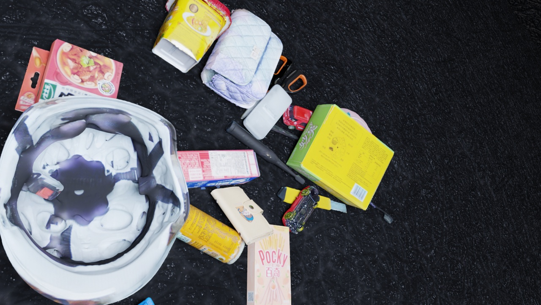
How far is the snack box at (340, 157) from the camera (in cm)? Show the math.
Edge pixels: (303, 130), (380, 181)
Actual size parallel to the image plane ≈ 20.9 cm
Size in pixels = sqrt((380 - 303)^2 + (181 - 130)^2) = 92 px
Focal length ≈ 390 px
Depth = focal length * actual size / size in pixels = 390 * 20.9 / 92 = 88.6 cm
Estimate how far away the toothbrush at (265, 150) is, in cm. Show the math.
Edge pixels: (228, 124), (304, 183)
Actual size parallel to the image plane ≈ 20.1 cm
Size in pixels = sqrt((304 - 228)^2 + (183 - 124)^2) = 96 px
Depth = focal length * actual size / size in pixels = 390 * 20.1 / 96 = 81.7 cm
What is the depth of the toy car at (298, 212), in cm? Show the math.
Edge pixels: (317, 190), (289, 230)
Actual size parallel to the image plane ≈ 10.2 cm
Size in pixels = sqrt((317 - 289)^2 + (230 - 190)^2) = 49 px
Depth = focal length * actual size / size in pixels = 390 * 10.2 / 49 = 81.2 cm
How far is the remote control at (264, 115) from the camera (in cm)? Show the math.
Edge pixels: (286, 91), (249, 132)
Actual size parallel to the image plane ≈ 11.7 cm
Size in pixels = sqrt((286 - 249)^2 + (132 - 91)^2) = 55 px
Depth = focal length * actual size / size in pixels = 390 * 11.7 / 55 = 83.0 cm
